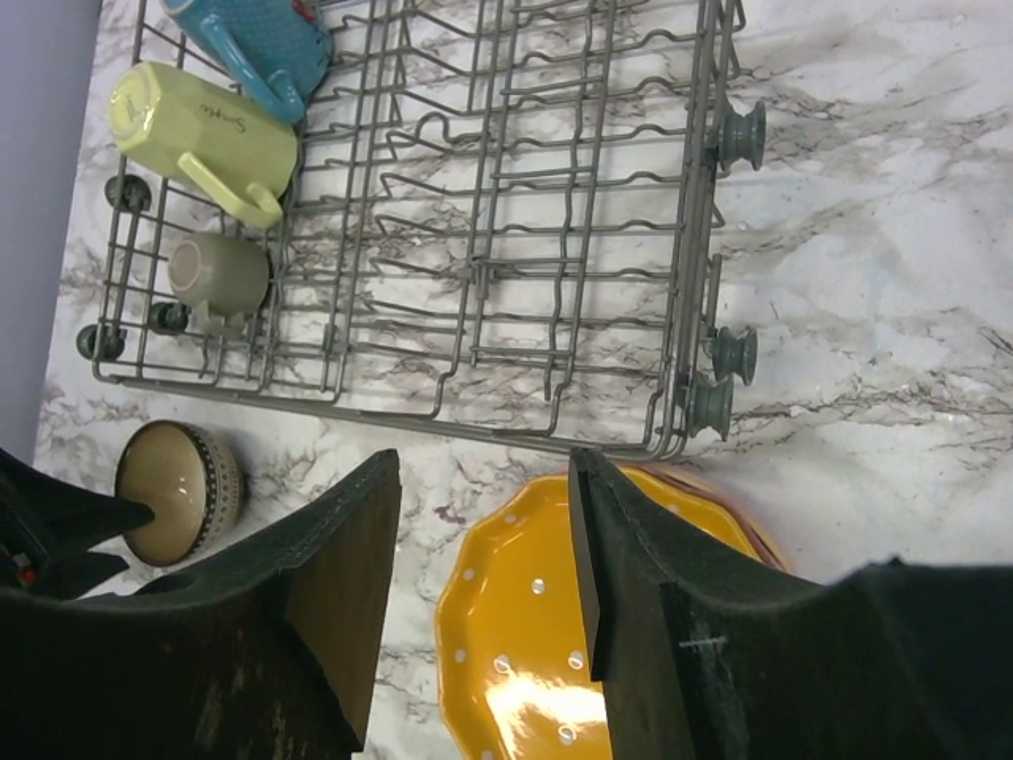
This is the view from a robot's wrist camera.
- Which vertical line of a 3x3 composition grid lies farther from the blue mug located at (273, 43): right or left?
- right
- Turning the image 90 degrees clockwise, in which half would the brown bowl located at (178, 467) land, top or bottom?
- top
